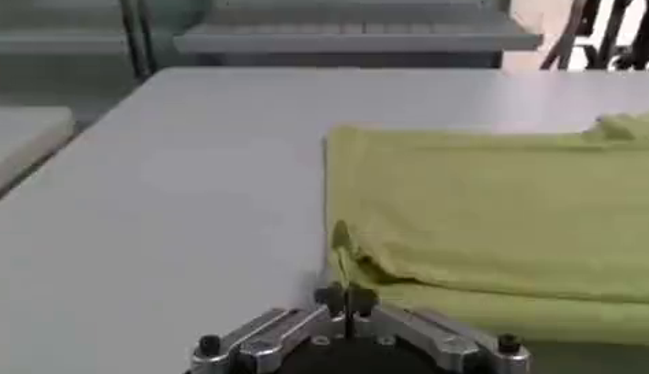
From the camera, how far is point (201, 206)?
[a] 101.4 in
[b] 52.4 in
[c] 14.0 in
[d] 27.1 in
c
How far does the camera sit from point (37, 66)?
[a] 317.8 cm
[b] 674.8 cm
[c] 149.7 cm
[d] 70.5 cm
c
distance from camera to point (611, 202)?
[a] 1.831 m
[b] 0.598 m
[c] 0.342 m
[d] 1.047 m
c
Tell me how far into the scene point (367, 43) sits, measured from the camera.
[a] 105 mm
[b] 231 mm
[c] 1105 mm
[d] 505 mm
c
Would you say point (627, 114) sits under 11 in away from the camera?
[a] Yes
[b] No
b
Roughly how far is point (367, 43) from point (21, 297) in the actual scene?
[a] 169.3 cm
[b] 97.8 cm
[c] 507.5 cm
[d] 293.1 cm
b
